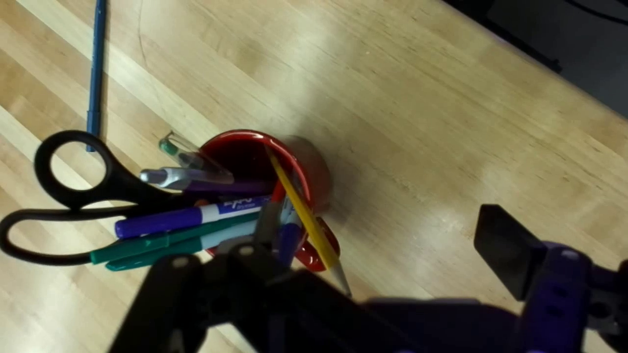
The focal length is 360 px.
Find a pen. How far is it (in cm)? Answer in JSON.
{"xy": [188, 217], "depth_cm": 21.3}
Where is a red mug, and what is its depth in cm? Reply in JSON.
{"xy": [234, 148], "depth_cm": 24.4}
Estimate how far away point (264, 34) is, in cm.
29.1
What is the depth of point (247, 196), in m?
0.246
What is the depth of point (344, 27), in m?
0.274
